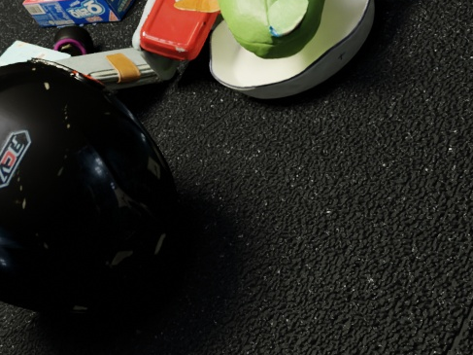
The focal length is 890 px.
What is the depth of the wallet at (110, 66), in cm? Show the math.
Edges: (57, 61), (176, 70)
Actual span ≈ 15.2 cm
Span in pixels = √((176 - 57)² + (70 - 61)²) = 119 px
Depth = focal length · actual span / span in pixels = 890 · 15.2 / 119 = 113.7 cm
